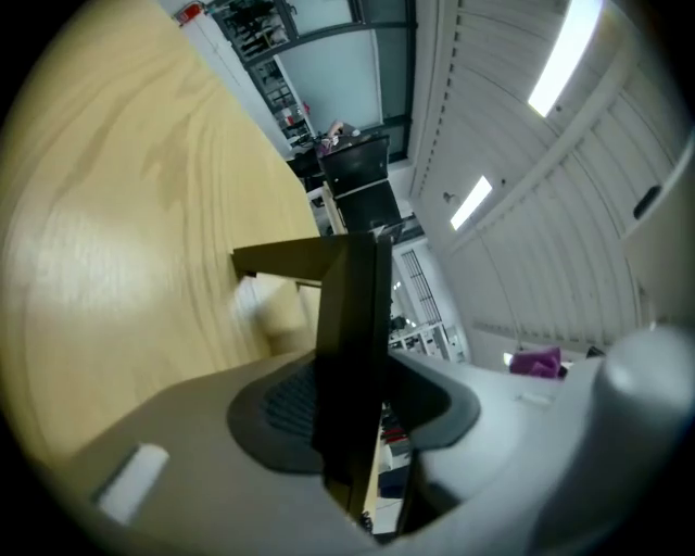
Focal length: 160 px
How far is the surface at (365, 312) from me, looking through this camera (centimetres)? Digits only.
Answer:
7
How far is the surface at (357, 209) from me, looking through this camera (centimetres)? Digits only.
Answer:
119
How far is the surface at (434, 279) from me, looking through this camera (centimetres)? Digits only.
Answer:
403
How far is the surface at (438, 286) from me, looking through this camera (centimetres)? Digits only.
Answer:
400
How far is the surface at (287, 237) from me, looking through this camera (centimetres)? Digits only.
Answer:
21
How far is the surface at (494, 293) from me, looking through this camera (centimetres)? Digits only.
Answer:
219
